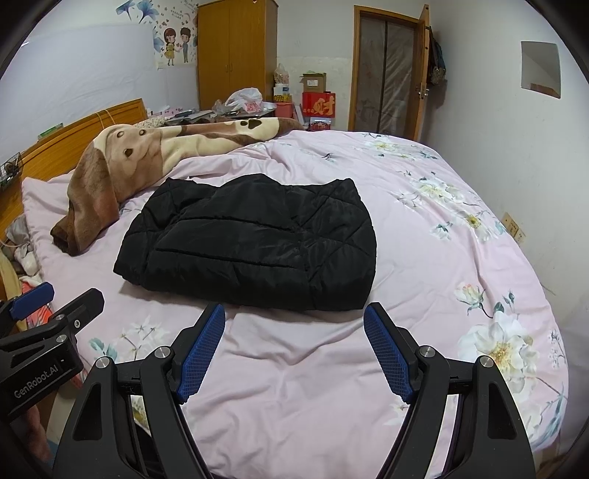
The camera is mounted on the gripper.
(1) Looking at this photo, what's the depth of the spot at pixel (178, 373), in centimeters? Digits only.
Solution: 6.6
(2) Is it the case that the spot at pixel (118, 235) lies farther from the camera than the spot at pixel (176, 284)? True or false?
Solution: true
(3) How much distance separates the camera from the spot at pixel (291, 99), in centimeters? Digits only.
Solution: 231.5
